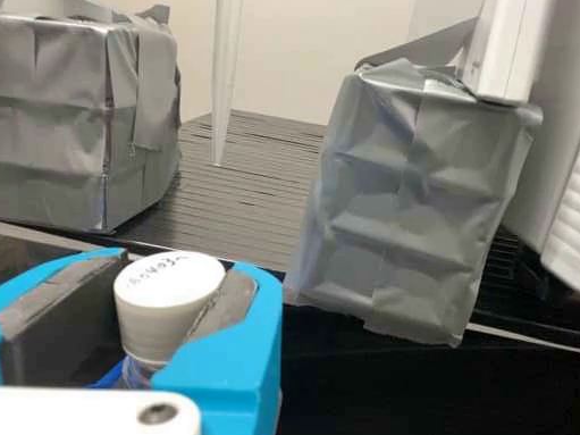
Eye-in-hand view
Guess how far the grey-taped block near x=409, y=200 is from the lens. In cm, please.

22.6 cm.

distance from camera to the point at x=490, y=390, in cm?

44.5 cm.

Who's farther from the camera here, the point at x=435, y=431 or the point at x=510, y=26?

The point at x=435, y=431.

